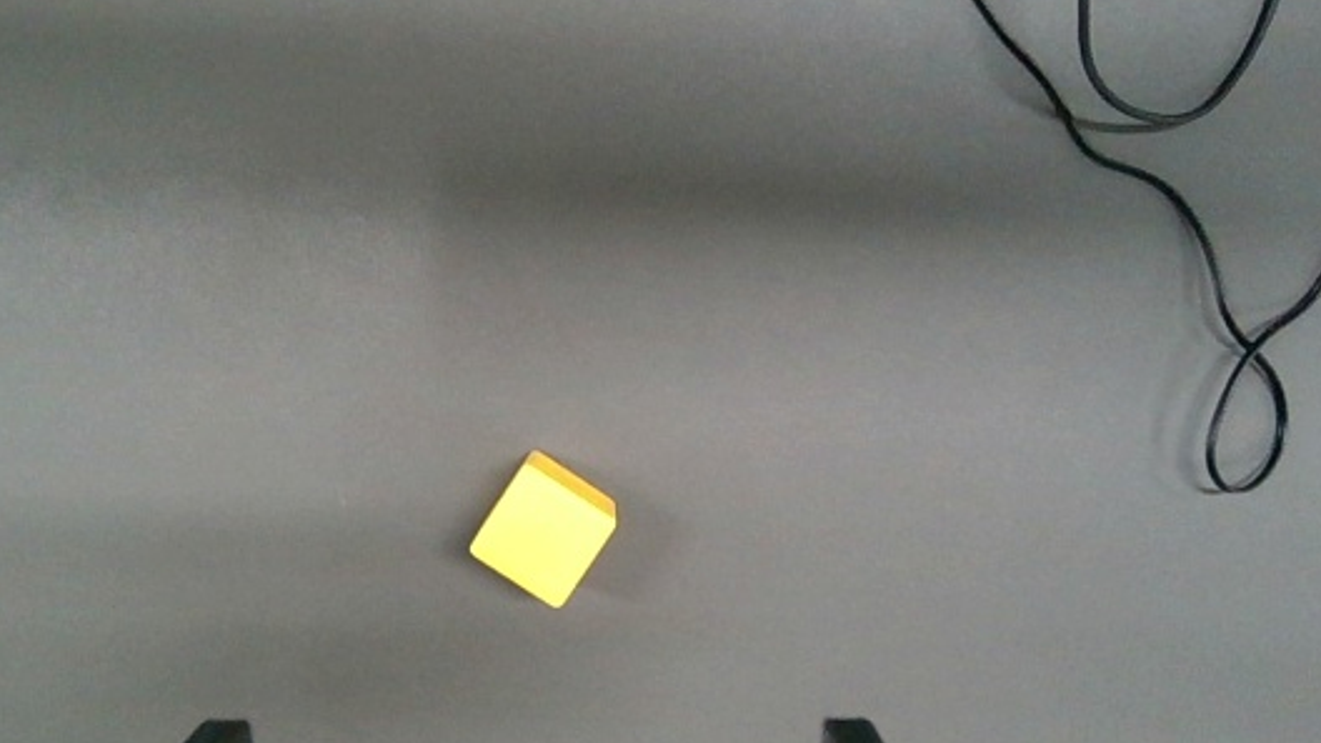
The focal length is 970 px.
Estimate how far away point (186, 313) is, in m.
0.485
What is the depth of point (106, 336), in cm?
48.7
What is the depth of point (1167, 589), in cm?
49.0
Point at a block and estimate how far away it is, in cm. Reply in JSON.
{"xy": [541, 526], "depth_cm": 43.7}
